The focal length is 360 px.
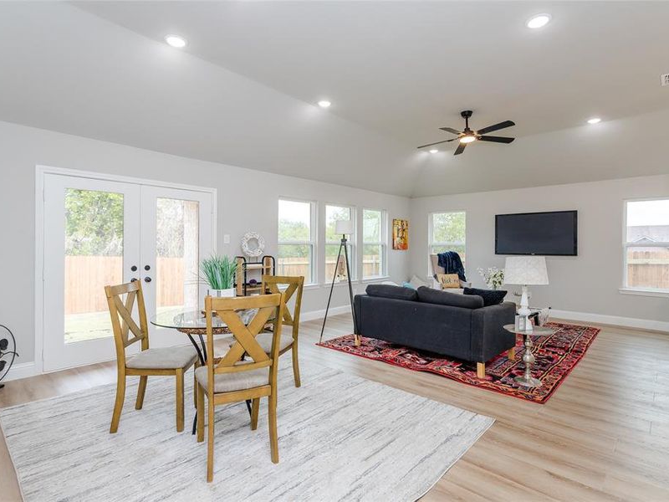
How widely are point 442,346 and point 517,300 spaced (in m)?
3.73

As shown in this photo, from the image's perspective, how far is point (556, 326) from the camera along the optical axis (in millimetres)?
5754

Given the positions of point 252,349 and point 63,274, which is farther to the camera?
point 63,274

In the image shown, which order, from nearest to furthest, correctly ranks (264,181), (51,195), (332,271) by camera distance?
(51,195) < (264,181) < (332,271)

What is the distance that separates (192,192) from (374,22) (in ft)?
10.3

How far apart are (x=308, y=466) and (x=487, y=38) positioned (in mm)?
3455

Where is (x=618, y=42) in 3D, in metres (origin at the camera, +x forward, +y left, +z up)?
(3.00, -2.40, 1.76)

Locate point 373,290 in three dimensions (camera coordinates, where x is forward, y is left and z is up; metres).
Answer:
(4.57, -0.50, -0.51)

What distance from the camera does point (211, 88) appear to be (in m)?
3.88

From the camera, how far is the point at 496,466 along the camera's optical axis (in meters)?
2.12

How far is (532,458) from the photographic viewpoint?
220 cm

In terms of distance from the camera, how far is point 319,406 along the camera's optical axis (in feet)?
9.57

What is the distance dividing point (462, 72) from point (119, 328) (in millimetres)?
3736

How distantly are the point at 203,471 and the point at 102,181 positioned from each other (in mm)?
3376

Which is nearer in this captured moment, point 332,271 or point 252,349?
point 252,349

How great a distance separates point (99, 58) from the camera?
3.19 m

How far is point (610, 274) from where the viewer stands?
6053mm

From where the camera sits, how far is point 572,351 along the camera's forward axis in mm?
4377

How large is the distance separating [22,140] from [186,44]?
189 cm

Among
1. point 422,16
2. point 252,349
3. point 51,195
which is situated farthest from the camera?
point 51,195

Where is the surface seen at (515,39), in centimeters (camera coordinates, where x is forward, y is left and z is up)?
(298, -151, 176)

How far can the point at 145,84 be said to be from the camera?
11.8 ft

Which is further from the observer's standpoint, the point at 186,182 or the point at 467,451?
the point at 186,182
